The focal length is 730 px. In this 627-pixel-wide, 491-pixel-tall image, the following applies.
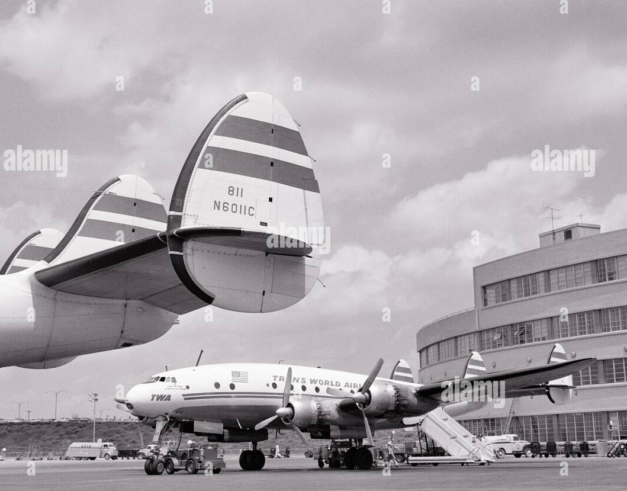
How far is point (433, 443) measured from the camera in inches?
1970

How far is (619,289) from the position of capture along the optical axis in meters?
65.6

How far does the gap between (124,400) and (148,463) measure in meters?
3.76

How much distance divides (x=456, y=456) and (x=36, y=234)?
31850mm

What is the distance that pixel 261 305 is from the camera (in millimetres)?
10552

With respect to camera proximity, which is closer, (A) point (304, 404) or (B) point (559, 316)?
(A) point (304, 404)

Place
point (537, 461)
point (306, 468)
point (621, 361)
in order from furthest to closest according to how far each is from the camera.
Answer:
point (621, 361) > point (537, 461) > point (306, 468)

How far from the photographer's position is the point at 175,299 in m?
11.7

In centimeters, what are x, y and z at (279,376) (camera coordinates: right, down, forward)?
(-177, 687, 3770)

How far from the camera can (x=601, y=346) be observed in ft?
217

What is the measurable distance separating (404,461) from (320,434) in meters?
17.1

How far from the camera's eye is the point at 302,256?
10.7 metres

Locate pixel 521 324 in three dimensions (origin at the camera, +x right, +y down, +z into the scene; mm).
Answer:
(20722, 7863, 72632)

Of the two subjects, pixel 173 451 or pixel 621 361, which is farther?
pixel 621 361

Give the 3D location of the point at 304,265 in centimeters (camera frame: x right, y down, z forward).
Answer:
(-13, 29, 1089)

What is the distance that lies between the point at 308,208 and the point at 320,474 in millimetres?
21393

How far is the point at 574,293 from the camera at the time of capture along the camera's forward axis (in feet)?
225

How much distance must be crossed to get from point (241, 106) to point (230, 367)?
26260 mm

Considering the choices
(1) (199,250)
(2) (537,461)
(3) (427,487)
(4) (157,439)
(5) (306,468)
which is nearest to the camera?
(1) (199,250)

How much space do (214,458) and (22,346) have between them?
946 inches

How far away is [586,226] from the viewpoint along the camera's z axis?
73.2 m

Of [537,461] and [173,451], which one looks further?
[537,461]

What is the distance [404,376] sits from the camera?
48.6 m
